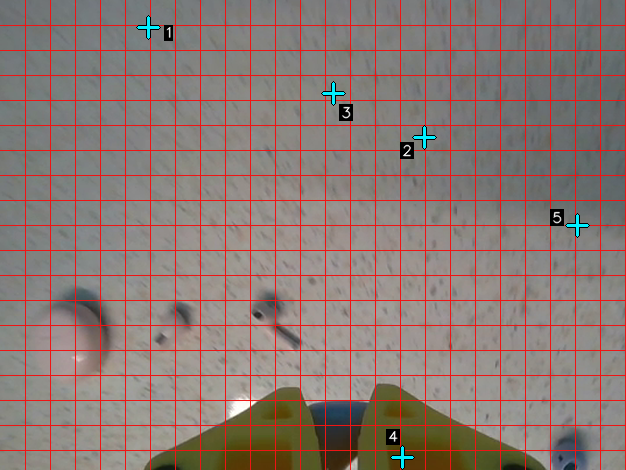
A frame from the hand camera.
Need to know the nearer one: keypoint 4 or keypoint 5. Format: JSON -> {"value": "keypoint 4"}
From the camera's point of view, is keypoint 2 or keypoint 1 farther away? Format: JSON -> {"value": "keypoint 1"}
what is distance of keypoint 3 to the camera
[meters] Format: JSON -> {"value_m": 0.240}
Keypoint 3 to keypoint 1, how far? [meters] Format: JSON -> {"value_m": 0.132}
